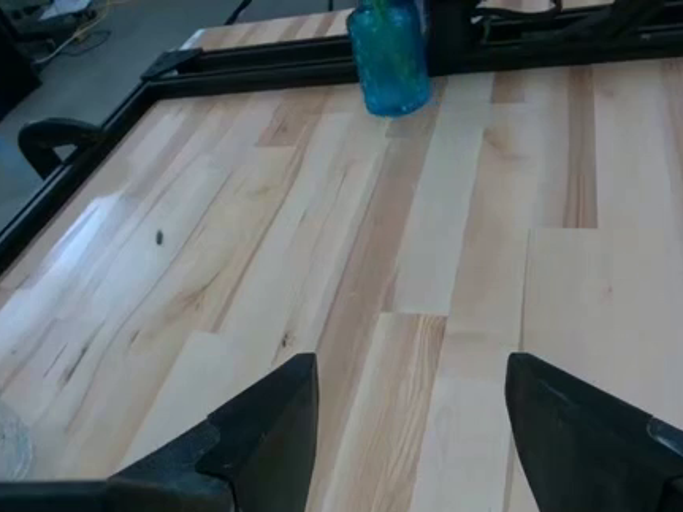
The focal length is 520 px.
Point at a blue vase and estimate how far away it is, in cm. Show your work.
Position in the image: (379, 57)
Endpoints: (356, 62), (423, 51)
Apparent span = √((423 − 356)² + (62 − 51)²) = 68 px
Actual span ≈ 6.2 cm
Depth = focal length × actual span / apparent span = 520 × 6.2 / 68 = 47.4 cm
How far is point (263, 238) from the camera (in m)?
0.410
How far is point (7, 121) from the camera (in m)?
2.921
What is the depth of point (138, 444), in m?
0.310
